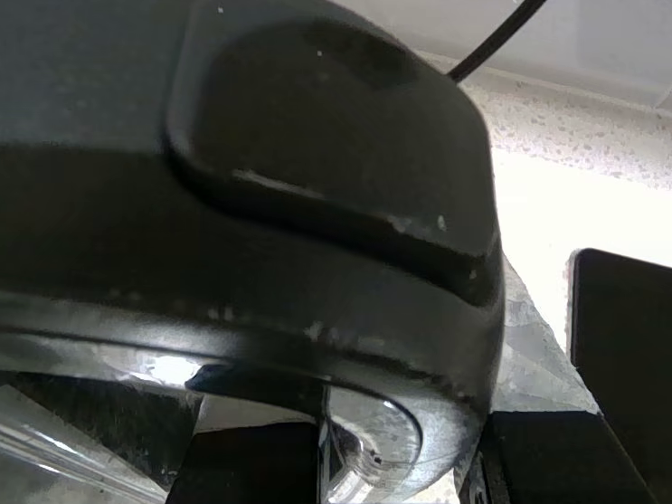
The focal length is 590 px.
Pixel column 542, row 116 sits 34.0 cm from the camera.
The distance from the camera to pixel column 551, row 169 comes out to 35.4 cm.
From the lens, pixel column 532, row 183 is about 34.8 cm away.
Pixel column 671, row 374 sits 30.1 cm from the camera.
The distance between the lens and pixel column 592, row 87 is 32.4 cm.
